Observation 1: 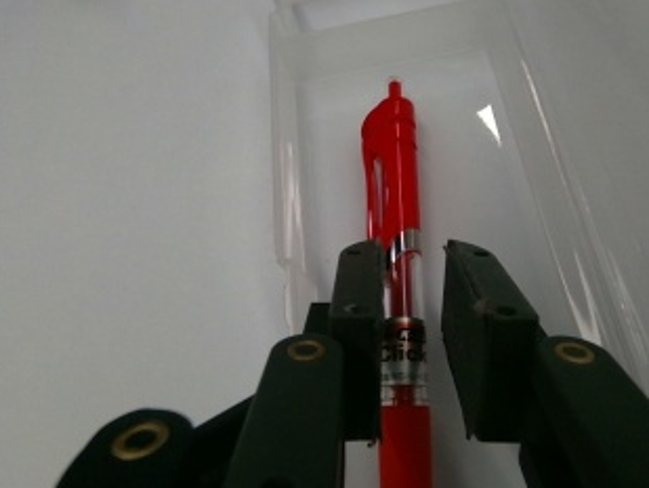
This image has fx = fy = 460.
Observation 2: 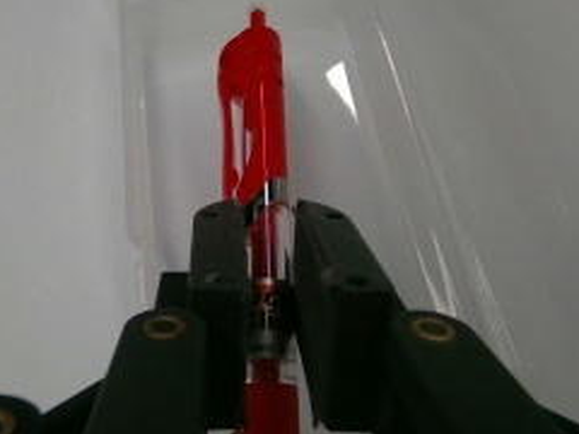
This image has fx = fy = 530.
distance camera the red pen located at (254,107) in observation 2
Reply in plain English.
It's about 112 millimeters away.
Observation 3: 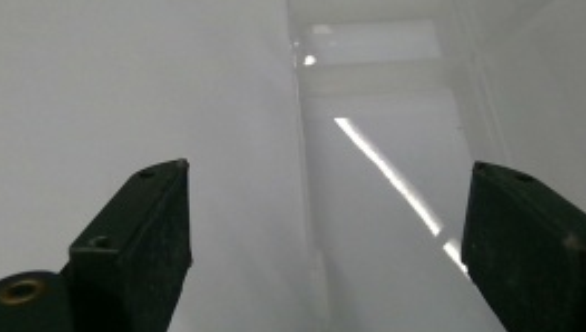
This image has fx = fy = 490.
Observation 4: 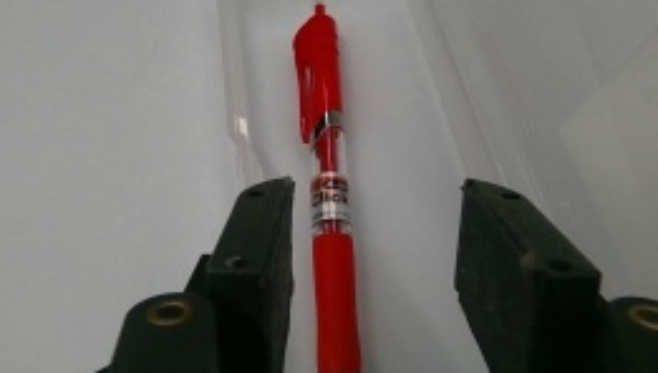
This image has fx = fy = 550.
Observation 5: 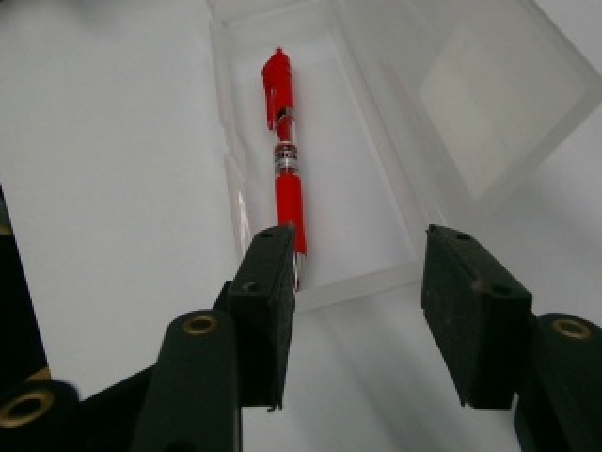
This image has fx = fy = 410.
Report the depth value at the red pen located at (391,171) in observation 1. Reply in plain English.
It's 105 millimeters away.
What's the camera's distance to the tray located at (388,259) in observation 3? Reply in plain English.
Depth: 178 millimeters.
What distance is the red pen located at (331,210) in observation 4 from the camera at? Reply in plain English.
Depth: 159 millimeters.
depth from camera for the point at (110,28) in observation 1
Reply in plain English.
It's 196 millimeters away.
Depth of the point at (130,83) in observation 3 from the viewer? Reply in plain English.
Approximately 216 millimeters.
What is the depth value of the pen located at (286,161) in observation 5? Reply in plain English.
188 millimeters.
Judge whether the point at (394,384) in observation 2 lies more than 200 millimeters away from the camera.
no
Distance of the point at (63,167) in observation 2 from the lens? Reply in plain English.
The depth is 150 millimeters.
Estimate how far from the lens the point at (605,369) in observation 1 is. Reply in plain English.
Somewhere near 58 millimeters.
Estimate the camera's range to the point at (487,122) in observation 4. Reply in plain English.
Close to 179 millimeters.
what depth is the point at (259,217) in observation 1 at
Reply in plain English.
142 millimeters or so.
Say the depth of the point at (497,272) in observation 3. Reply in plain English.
Maybe 91 millimeters.
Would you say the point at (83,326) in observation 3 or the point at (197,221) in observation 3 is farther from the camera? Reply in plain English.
That's the point at (197,221) in observation 3.
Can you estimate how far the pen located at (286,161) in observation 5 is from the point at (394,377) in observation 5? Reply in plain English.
Somewhere around 102 millimeters.
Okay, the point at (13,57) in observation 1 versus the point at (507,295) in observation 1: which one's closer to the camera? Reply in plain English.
The point at (507,295) in observation 1 is nearer.
